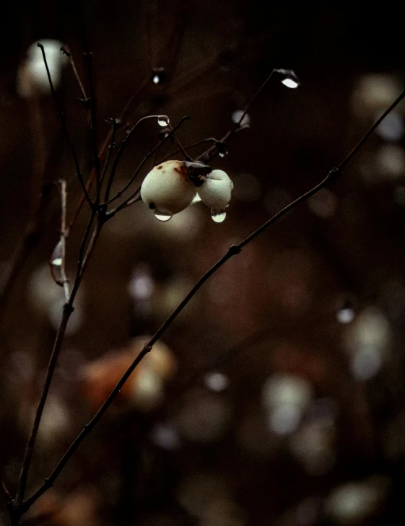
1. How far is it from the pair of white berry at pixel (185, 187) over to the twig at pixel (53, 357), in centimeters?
About 4.8 centimeters.
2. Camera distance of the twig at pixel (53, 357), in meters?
About 0.162 meters.
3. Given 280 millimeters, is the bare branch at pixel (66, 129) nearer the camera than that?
Yes.
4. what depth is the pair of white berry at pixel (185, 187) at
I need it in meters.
About 0.153 meters.
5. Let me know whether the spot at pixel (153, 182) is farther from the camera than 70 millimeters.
Yes.
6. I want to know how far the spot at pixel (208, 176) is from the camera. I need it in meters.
About 0.155 meters.
